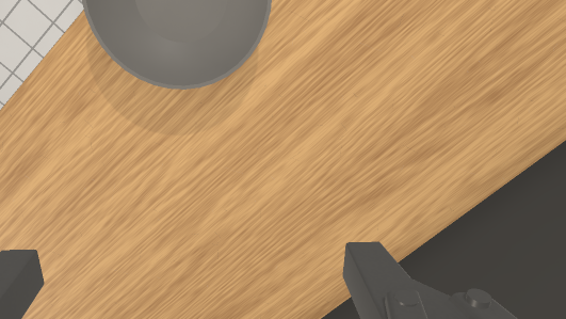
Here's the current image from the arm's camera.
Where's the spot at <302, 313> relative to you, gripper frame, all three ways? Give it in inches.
right 3.6 inches, down 10.3 inches, forward 11.1 inches
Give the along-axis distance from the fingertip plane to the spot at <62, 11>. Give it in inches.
roughly 10.7 inches
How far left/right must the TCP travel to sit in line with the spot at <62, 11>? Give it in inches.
left 4.8 inches
